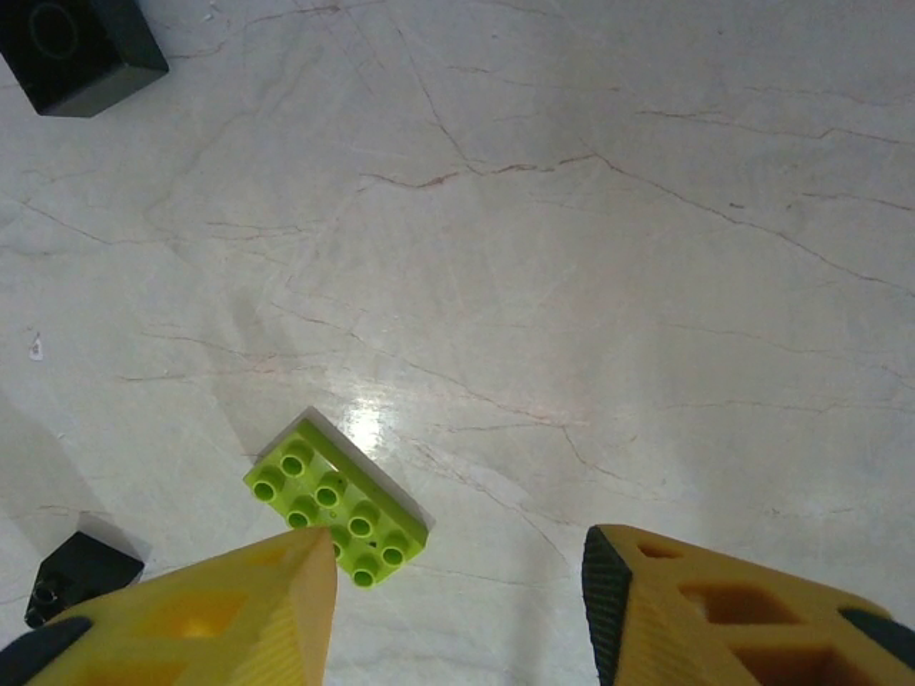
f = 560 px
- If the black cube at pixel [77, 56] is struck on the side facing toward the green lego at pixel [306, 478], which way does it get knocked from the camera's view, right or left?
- left
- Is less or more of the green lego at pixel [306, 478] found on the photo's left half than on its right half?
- more
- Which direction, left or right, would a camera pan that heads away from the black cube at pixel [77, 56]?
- right
